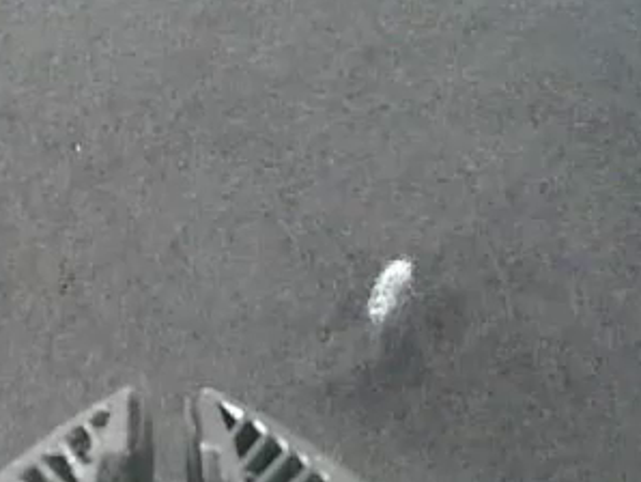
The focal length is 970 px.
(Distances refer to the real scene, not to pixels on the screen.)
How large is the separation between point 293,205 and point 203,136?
1.12 inches

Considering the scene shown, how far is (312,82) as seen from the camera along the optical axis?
233 millimetres

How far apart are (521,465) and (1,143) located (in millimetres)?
140

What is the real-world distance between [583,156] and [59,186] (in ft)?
0.389

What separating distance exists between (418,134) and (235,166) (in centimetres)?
4.2

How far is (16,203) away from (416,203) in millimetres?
92

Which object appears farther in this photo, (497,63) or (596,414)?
(497,63)

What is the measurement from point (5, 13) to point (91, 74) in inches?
1.22

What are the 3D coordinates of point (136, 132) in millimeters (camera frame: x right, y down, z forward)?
(-44, -26, 231)

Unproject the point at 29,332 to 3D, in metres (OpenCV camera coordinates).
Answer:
(-0.064, 0.020, 0.210)

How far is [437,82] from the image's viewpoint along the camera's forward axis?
0.758 feet

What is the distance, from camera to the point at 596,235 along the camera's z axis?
0.213 m

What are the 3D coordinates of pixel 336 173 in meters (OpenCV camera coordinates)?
(0.004, -0.015, 0.223)

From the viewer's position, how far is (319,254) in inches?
8.45

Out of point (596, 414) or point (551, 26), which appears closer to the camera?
point (596, 414)

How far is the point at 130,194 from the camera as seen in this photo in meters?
0.224

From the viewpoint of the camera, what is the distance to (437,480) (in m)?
0.194

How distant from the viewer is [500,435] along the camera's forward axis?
19.7cm

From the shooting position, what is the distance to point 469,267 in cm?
21.2

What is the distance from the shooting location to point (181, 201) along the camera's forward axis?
222 millimetres
